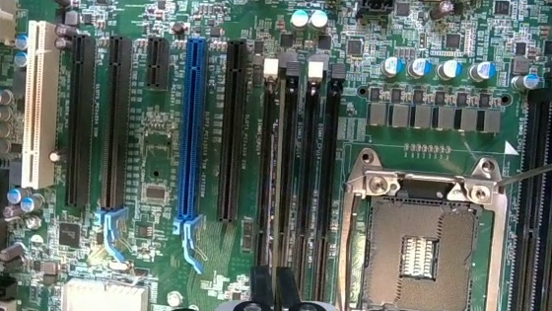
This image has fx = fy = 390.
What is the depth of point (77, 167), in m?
0.201
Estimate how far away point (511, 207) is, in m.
0.185
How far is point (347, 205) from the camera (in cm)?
19.3
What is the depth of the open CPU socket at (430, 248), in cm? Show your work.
True size ≈ 7.5 cm
Edge pixels: (344, 242), (501, 254)
Size in the image = √((501 − 344)² + (254 − 242)²) = 157 px
Distance = focal length × true size / size in the image = 390 × 7.5 / 157 = 18.6 cm
